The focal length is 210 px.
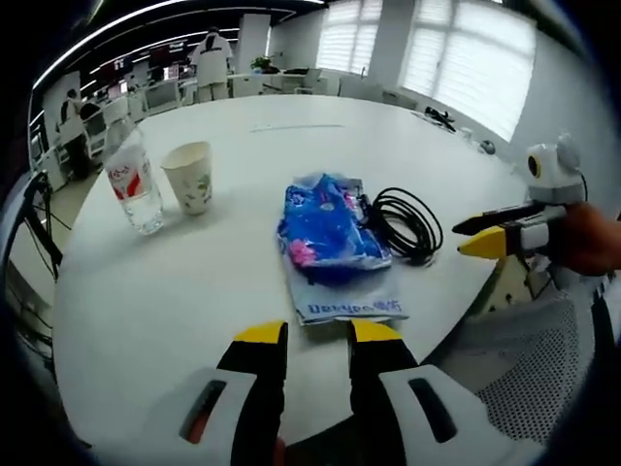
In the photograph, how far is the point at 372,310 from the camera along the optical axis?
0.566ft

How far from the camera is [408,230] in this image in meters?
0.28

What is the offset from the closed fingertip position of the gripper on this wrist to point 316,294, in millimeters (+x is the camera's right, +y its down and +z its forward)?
(2, 7, 59)

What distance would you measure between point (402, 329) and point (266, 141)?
0.45 meters

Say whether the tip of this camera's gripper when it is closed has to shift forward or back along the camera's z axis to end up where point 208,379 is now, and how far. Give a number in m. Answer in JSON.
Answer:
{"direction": "back", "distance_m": 0.070}

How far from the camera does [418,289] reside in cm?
21.3

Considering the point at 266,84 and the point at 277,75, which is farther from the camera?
the point at 266,84

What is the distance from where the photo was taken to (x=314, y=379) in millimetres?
139

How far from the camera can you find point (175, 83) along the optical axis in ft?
4.62

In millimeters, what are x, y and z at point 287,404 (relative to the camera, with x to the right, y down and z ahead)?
(-24, 138, 120)

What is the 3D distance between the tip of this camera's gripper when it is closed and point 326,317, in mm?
37

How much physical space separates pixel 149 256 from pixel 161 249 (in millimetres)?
19

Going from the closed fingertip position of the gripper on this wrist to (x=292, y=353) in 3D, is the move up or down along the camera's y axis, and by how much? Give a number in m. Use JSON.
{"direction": "down", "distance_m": 0.053}

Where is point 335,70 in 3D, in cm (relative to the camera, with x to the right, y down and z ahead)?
(36.3, -329.1, 323.3)

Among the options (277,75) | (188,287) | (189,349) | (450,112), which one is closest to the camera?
(189,349)

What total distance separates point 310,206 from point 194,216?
0.16m

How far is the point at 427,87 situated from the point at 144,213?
10.098ft

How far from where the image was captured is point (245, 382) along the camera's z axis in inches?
2.25

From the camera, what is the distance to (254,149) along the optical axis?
0.39 metres

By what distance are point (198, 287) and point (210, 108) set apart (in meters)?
0.82

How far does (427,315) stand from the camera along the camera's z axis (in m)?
0.19

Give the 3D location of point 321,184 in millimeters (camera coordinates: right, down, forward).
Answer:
(5, -59, 256)

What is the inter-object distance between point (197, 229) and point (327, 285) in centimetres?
17.4

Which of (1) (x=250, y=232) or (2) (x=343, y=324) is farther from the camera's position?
(1) (x=250, y=232)

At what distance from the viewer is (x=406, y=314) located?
0.17 m

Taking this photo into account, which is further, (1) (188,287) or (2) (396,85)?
(2) (396,85)

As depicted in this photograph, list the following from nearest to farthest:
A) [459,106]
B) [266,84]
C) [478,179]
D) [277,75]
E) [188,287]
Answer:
[188,287] < [478,179] < [459,106] < [277,75] < [266,84]
